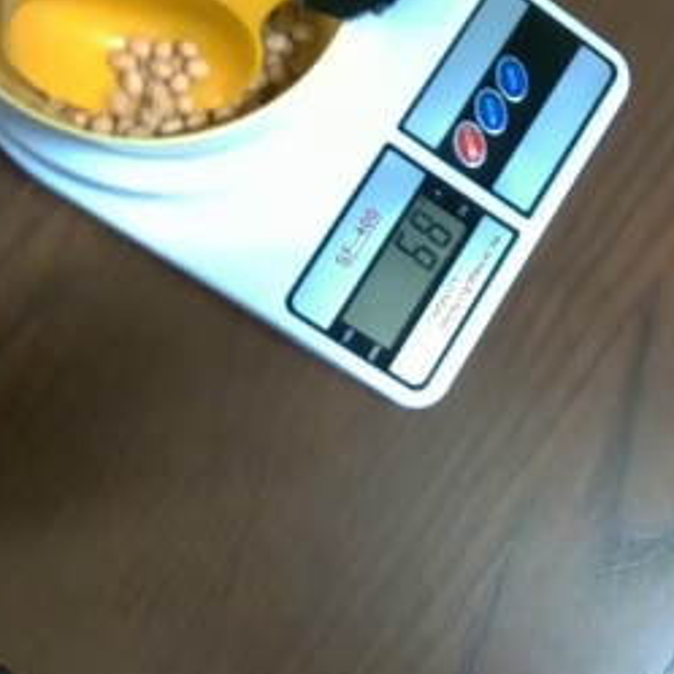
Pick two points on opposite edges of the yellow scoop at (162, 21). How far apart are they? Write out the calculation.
Physical size ≈ 6.4 cm
Edge pixels: (6, 21), (261, 21)
Size in the image = 261 − 6 = 255 px
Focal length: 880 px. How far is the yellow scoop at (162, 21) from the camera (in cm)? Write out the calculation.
Depth = focal length × physical size / size in the image = 880 × 6.4 / 255 = 22.1 cm
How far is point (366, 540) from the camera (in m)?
0.310
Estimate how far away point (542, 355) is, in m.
0.323
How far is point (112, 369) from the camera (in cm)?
30.7
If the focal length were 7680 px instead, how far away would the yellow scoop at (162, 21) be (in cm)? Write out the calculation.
Depth = focal length × physical size / size in the image = 7680 × 6.4 / 255 = 192.8 cm
